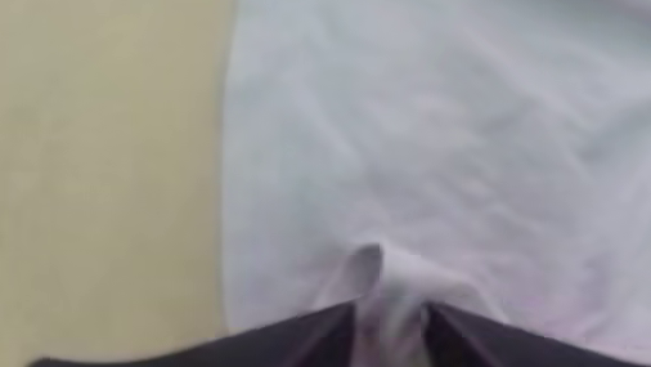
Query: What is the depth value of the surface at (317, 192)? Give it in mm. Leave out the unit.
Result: 163
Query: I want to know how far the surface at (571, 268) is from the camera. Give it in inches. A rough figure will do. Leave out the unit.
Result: 6
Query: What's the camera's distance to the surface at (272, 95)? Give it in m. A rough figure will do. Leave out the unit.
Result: 0.17
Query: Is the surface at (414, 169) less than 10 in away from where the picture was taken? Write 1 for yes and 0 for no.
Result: 1
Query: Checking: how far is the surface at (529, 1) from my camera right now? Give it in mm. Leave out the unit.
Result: 182
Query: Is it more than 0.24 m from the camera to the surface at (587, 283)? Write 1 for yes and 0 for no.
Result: 0
